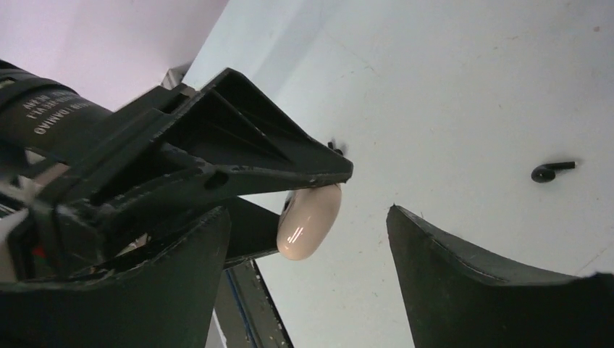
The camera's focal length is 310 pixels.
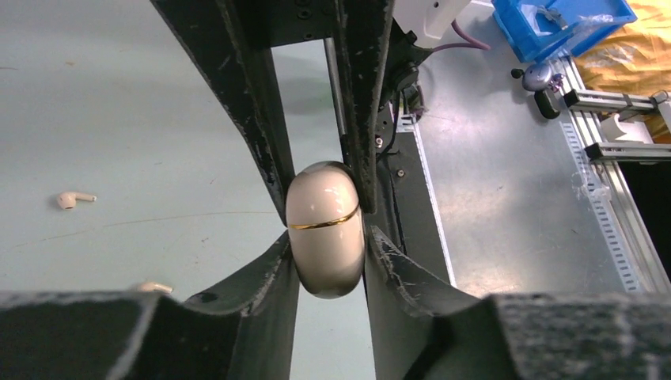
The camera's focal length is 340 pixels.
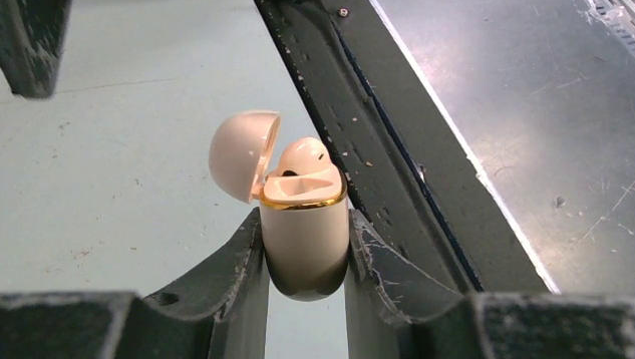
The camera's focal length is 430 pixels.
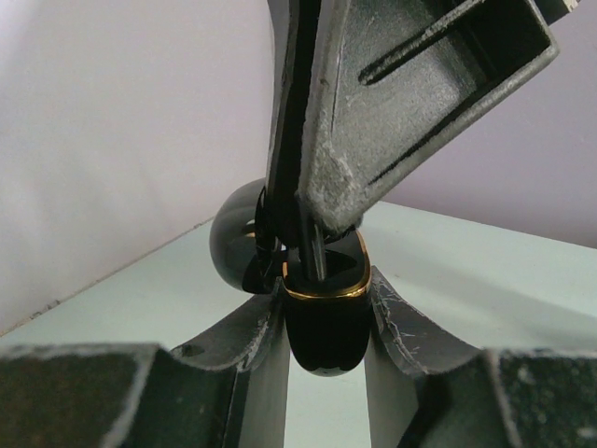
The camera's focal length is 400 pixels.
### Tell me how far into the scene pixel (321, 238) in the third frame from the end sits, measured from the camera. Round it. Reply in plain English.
I'd say 4 inches.

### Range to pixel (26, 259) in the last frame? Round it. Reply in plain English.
That's 22 inches.

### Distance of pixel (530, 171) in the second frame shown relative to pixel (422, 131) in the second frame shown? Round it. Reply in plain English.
Estimated: 8 inches.

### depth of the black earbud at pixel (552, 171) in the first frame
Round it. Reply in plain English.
Roughly 10 inches from the viewpoint.

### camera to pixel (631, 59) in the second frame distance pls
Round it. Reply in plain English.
About 38 inches from the camera.

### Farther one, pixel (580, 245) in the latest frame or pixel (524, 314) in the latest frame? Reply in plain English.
Pixel (580, 245) in the latest frame, by depth.

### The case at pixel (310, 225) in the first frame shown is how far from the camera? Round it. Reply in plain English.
Close to 6 inches.

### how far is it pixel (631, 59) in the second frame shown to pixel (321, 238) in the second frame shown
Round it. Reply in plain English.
Approximately 51 inches.

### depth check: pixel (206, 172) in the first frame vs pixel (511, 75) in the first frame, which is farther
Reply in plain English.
I think pixel (511, 75) in the first frame.

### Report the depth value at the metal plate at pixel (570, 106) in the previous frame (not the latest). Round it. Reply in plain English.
18 inches, roughly.

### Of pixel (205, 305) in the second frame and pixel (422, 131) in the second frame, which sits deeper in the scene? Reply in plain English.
I think pixel (422, 131) in the second frame.

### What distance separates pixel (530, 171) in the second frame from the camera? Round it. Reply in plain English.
Maybe 23 inches.

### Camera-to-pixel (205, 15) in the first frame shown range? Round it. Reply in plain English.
About 26 inches.

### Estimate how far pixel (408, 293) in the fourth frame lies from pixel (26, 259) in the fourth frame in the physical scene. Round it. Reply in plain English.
Just about 20 inches.

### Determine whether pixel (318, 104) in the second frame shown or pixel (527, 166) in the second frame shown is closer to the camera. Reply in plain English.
Pixel (318, 104) in the second frame shown sits closer.

